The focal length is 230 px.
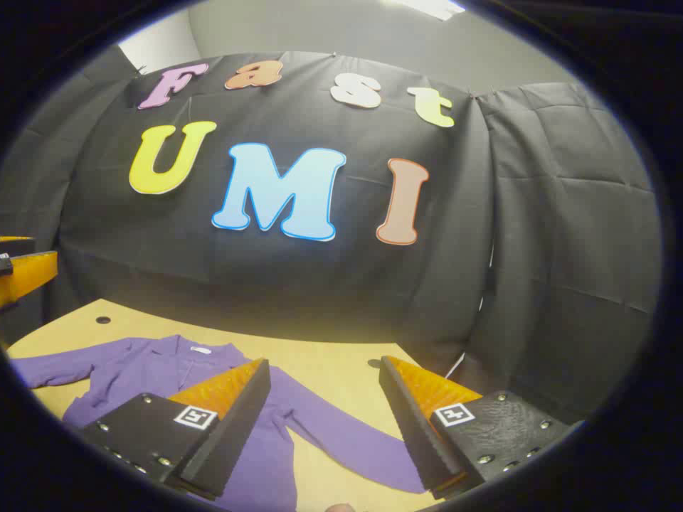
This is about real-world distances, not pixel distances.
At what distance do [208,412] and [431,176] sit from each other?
81.7cm

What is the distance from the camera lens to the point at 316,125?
0.587 metres

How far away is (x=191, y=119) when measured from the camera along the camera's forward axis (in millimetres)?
493

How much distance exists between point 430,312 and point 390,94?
35.19 inches

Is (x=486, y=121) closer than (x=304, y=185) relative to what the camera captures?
No

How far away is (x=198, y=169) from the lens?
53.2 cm

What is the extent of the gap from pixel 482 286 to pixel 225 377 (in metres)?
0.819

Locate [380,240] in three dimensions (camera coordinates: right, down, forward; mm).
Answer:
(114, -53, 663)

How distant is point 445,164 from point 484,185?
0.171m

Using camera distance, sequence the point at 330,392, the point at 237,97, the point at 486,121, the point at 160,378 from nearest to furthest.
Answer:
the point at 160,378 → the point at 330,392 → the point at 237,97 → the point at 486,121

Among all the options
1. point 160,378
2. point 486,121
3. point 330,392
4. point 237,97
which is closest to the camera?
point 160,378

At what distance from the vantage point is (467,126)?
0.693 metres

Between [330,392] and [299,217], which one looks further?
[299,217]

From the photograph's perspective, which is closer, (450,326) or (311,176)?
(311,176)

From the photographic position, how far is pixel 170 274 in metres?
0.536

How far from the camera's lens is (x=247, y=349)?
1.694ft

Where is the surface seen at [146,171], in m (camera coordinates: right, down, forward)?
(-0.610, -0.315, 0.478)

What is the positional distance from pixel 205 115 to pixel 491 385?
4.493 feet

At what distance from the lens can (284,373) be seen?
43.6cm

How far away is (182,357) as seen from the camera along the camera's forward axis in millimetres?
386

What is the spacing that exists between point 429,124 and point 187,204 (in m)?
0.869

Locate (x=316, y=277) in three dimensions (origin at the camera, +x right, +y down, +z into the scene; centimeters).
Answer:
(-6.8, 6.9, 63.2)

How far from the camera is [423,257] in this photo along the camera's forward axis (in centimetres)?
71.6
